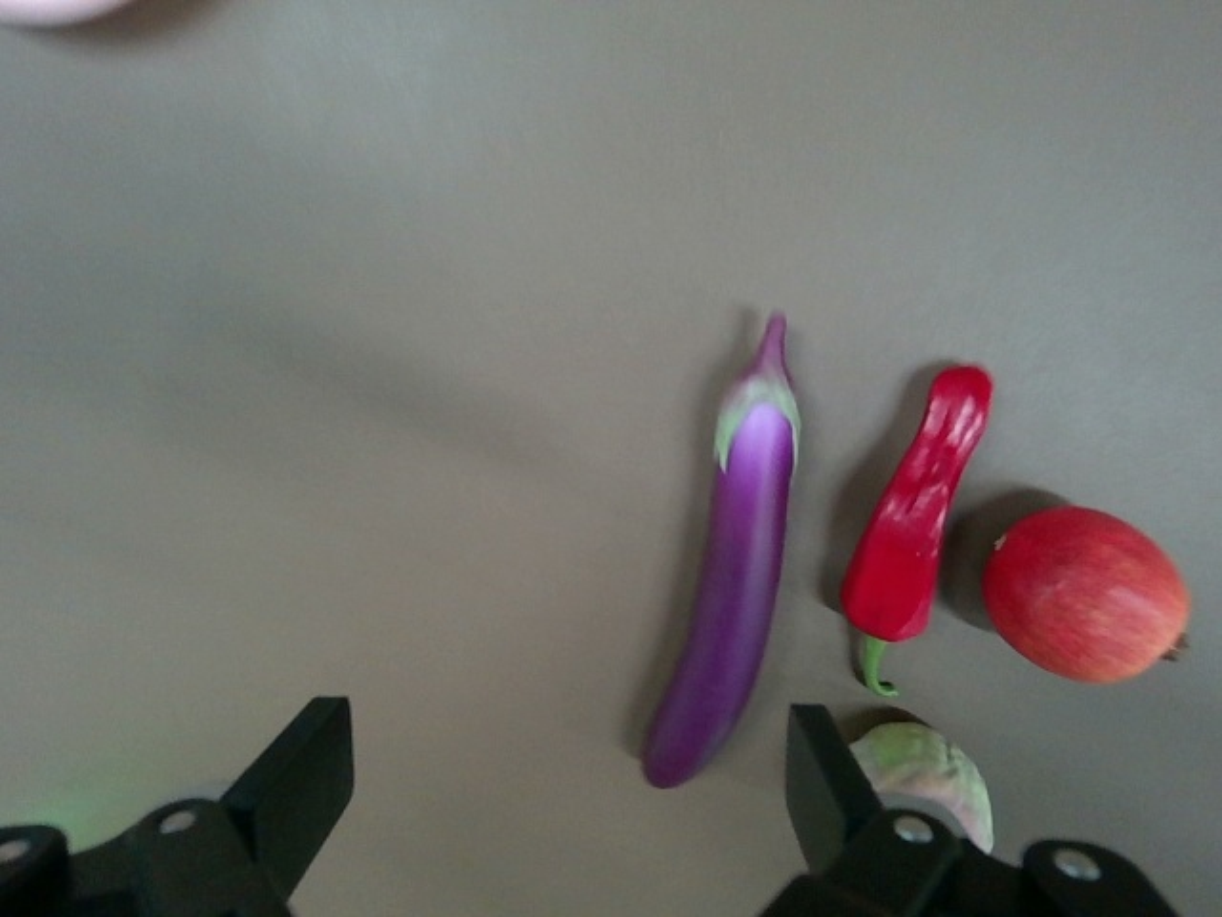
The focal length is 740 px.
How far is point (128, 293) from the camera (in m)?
0.374
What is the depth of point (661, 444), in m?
0.374
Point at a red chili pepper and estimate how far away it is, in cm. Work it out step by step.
Pixel: (888, 587)
Edges: (863, 677), (955, 367)
Span in pixels = sqrt((955 - 863)^2 + (677 - 367)^2) = 323 px
Real span: about 16.3 cm
Depth = focal length * real span / span in pixels = 740 * 16.3 / 323 = 37.3 cm
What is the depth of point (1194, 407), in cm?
34.8
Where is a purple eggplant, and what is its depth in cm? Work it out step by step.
Pixel: (701, 705)
Edges: (686, 781), (784, 343)
Span in pixels = sqrt((784 - 686)^2 + (781 - 343)^2) = 449 px
Real span: about 22.7 cm
Depth = focal length * real span / span in pixels = 740 * 22.7 / 449 = 37.4 cm
